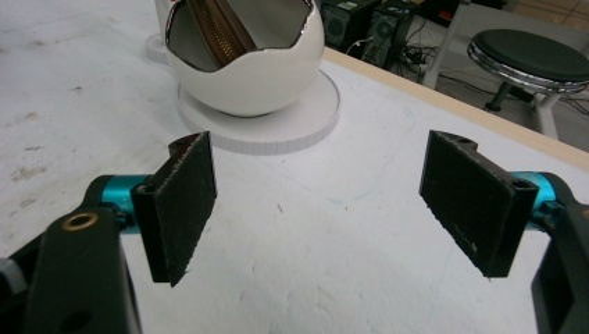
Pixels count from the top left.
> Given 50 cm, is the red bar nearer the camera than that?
not visible
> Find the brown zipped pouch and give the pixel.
column 222, row 32
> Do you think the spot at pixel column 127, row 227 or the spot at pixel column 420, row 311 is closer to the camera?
spot at pixel column 127, row 227
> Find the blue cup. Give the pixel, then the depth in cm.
blue cup not found
